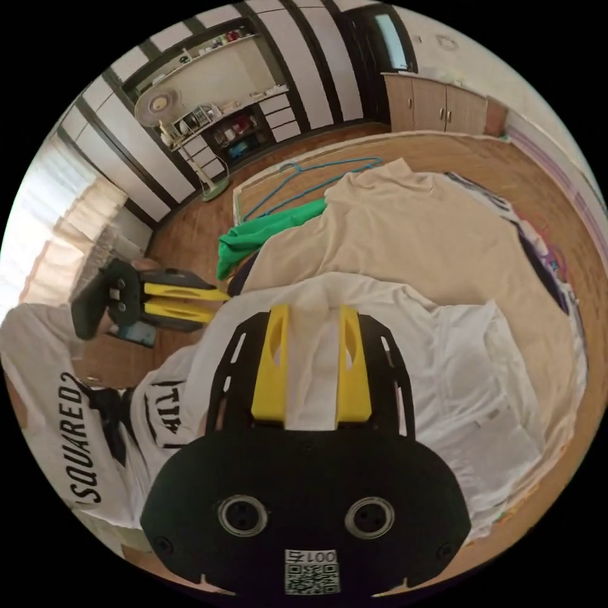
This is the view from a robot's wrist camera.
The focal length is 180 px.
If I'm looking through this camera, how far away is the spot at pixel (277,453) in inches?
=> It's roughly 1.7 inches from the lens.
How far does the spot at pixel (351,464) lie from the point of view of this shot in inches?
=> Roughly 1.6 inches.
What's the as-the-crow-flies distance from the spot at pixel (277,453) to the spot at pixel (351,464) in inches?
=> My estimate is 0.9 inches.
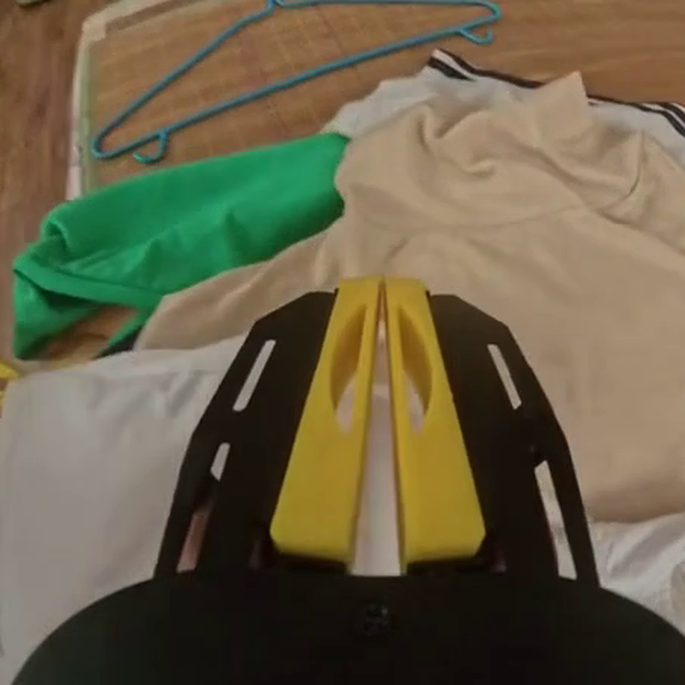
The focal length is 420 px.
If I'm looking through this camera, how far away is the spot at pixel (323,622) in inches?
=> It's roughly 1.9 inches from the lens.
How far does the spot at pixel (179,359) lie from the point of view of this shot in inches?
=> Roughly 9.9 inches.
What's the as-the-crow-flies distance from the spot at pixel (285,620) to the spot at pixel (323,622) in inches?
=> My estimate is 0.2 inches.
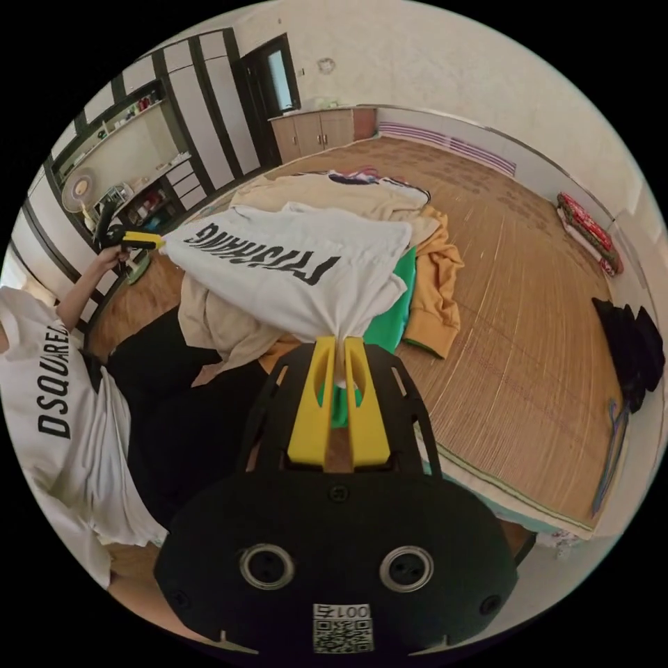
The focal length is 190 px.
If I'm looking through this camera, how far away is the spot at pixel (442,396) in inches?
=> It's roughly 12.2 inches from the lens.
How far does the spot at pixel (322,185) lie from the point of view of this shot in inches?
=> Roughly 21.1 inches.
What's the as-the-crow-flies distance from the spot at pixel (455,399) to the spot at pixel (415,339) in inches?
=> My estimate is 5.2 inches.
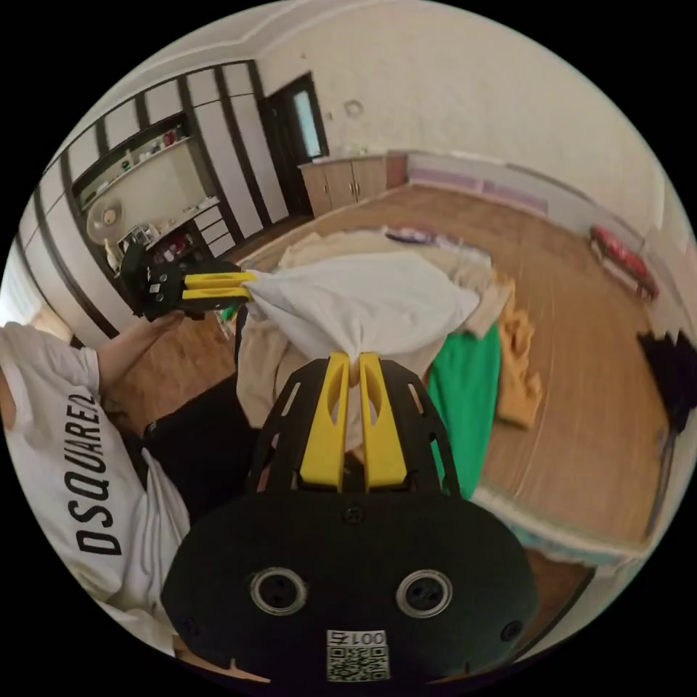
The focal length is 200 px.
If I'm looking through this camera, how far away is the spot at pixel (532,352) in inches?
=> It's roughly 15.3 inches from the lens.
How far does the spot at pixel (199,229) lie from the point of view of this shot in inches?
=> Roughly 79.6 inches.
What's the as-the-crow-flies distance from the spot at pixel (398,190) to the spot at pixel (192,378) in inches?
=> My estimate is 94.2 inches.
